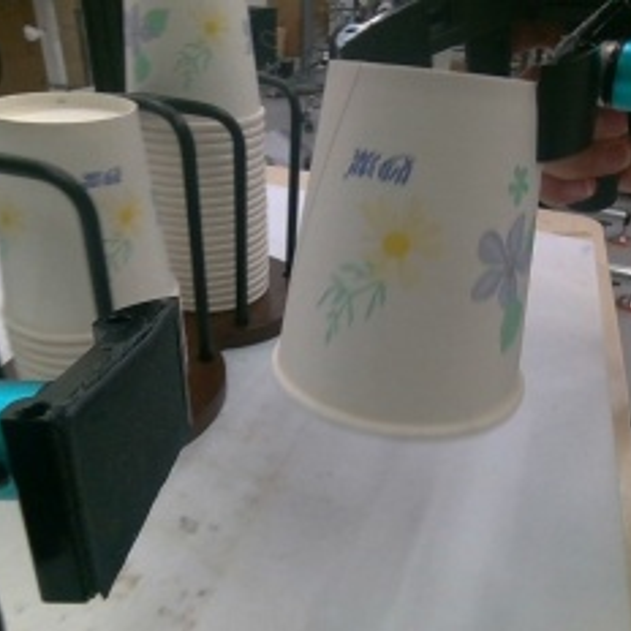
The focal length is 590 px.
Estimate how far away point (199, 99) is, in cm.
28.4
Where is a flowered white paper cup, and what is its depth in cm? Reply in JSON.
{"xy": [409, 259], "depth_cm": 13.2}
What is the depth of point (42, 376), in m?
0.240
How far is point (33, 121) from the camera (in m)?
0.199
